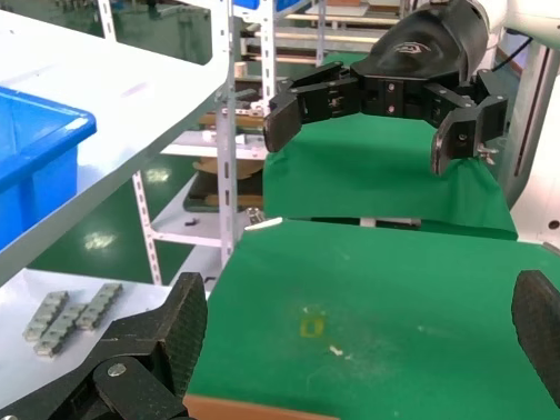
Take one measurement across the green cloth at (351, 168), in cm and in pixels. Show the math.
Real span ≈ 63.6 cm
Edges: (267, 160), (496, 182)
Apparent span = √((496 - 267)² + (182 - 160)²) = 230 px
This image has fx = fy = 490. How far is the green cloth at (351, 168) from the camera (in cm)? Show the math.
Distance from the camera = focal length · real span / apparent span = 490 · 63.6 / 230 = 135.5 cm
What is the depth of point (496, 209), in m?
1.340
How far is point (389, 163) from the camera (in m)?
1.333
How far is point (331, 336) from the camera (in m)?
0.657
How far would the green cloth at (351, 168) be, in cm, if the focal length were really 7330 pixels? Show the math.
Distance from the camera = focal length · real span / apparent span = 7330 · 63.6 / 230 = 2026.9 cm
